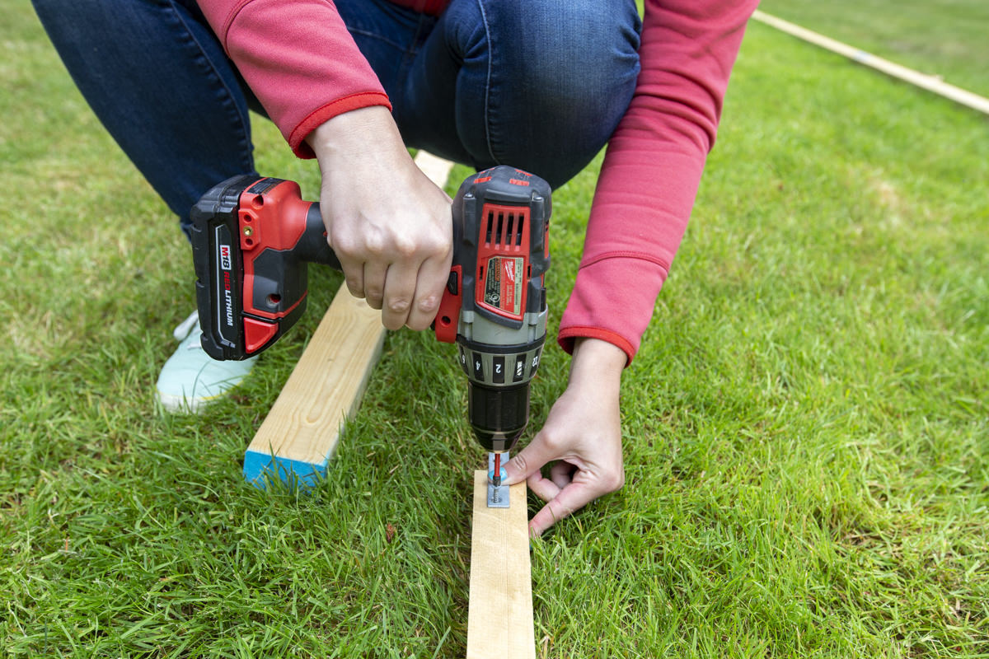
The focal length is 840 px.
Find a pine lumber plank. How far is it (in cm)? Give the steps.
Location: (323, 385)
Edge pixels: (261, 486), (442, 160)
Apparent size = √((442 − 261)² + (486 − 160)²) = 373 px
True size ≈ 29.7 cm
Depth = focal length × true size ÷ apparent size = 840 × 29.7 ÷ 373 = 66.9 cm
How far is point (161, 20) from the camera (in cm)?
60.9
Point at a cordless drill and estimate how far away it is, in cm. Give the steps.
Location: (471, 305)
Edge pixels: (194, 248), (545, 310)
Apparent size = √((545 − 194)² + (310 − 248)²) = 356 px
True size ≈ 23.1 cm
Depth = focal length × true size ÷ apparent size = 840 × 23.1 ÷ 356 = 54.5 cm
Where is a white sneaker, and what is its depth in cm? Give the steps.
Location: (196, 372)
Edge pixels: (162, 406), (252, 357)
Apparent size = √((252 − 162)² + (406 − 357)²) = 102 px
True size ≈ 8.5 cm
Depth = focal length × true size ÷ apparent size = 840 × 8.5 ÷ 102 = 70.0 cm
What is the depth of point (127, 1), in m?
0.60
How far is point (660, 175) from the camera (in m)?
0.59
